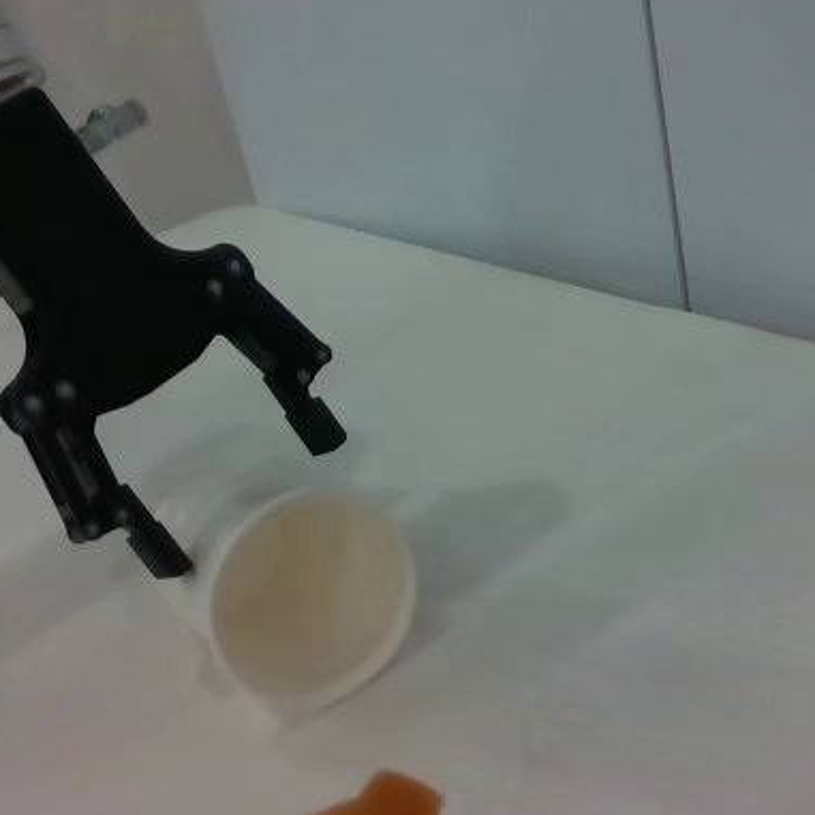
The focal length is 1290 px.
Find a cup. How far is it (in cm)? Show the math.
Pixel: (300, 591)
Edge pixels: (277, 485), (311, 713)
Span in pixels = √((311 − 277)² + (713 − 485)²) = 231 px
Physical span ≈ 7.7 cm
Distance from the camera = focal length × physical span ÷ span in pixels = 1290 × 7.7 ÷ 231 = 43.0 cm
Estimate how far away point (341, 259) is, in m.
0.813
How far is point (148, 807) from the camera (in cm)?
40.0
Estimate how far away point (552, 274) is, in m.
0.721
